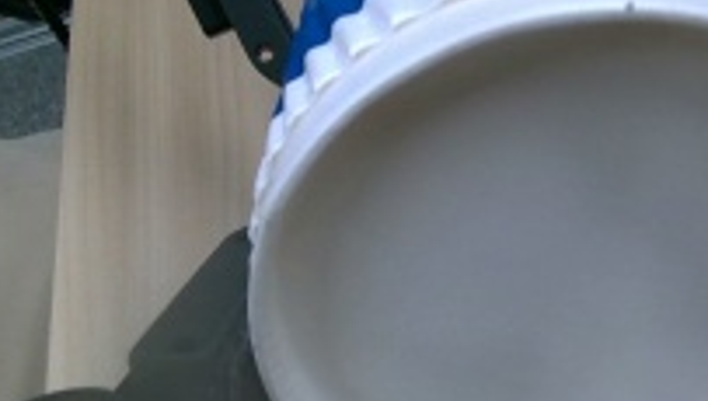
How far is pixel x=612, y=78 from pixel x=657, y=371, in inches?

Somewhere around 1.2 in.

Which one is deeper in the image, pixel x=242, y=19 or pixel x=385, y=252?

pixel x=242, y=19

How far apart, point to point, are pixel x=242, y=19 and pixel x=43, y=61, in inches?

Estimated: 49.3 in.

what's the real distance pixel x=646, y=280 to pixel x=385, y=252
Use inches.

1.0 in

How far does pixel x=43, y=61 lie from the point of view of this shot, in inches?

Looks like 50.6 in.

